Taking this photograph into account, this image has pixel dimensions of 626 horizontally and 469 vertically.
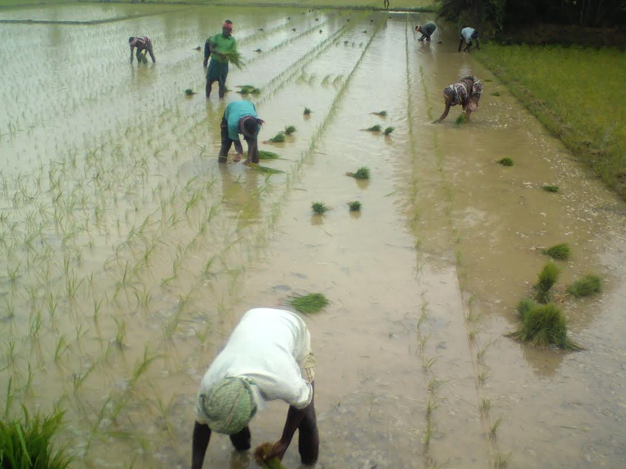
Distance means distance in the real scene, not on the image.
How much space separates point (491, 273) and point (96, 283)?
2797 mm

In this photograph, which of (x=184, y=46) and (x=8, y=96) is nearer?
(x=8, y=96)

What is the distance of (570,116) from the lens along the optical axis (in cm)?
859

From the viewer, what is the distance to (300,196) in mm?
5645

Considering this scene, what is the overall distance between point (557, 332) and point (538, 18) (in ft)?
58.0

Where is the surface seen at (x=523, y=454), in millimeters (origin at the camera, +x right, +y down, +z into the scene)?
(967, 1012, 2695)

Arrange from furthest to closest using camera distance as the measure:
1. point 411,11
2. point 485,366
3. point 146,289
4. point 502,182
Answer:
point 411,11 → point 502,182 → point 146,289 → point 485,366

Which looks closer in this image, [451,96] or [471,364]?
[471,364]

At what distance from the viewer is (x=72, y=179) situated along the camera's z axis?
18.9 feet

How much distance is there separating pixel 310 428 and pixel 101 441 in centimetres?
97

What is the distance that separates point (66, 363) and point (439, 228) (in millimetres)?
3147

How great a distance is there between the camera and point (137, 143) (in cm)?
697

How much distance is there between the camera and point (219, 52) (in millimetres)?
8612

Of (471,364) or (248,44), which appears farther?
(248,44)

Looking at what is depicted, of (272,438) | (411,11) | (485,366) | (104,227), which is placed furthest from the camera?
(411,11)

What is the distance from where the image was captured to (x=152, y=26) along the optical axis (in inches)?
784

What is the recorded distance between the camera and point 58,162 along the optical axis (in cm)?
620

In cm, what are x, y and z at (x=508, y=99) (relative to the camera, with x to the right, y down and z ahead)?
(351, -243, 1041)

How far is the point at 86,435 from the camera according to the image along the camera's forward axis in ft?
8.79

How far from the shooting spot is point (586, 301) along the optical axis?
3971 millimetres

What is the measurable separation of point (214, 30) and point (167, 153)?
13958 mm

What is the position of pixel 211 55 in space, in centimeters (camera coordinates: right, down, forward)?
(-154, -271, 882)

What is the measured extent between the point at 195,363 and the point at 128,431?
22.5 inches
